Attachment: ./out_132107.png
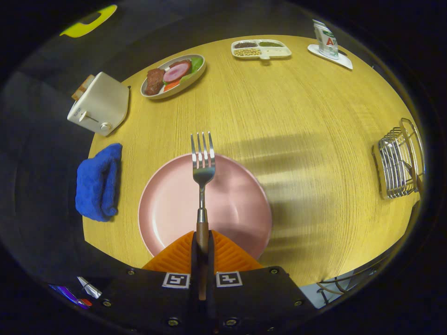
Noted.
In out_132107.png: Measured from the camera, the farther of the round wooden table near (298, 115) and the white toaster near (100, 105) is the white toaster.
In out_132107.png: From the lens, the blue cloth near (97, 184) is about 226 mm away.
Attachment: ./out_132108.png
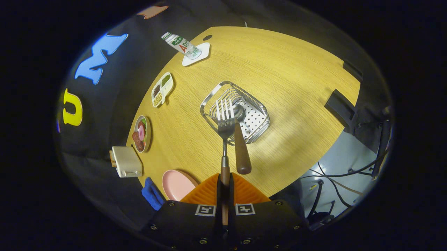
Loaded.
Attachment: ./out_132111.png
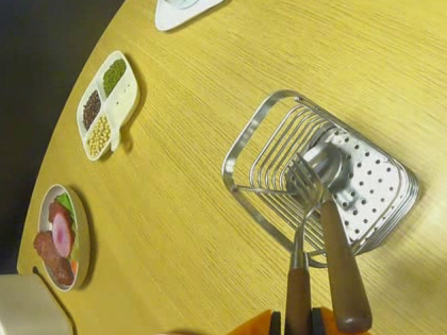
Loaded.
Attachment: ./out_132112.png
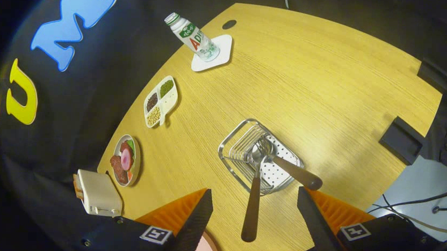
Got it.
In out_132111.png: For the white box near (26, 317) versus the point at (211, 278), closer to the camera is the point at (211, 278).
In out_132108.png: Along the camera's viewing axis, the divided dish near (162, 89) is 431 mm out.
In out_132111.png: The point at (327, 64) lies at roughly 293 mm from the camera.
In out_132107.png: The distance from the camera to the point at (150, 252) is 171 mm.
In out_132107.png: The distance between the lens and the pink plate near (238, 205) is 185 mm.
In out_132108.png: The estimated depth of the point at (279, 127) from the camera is 213 mm.
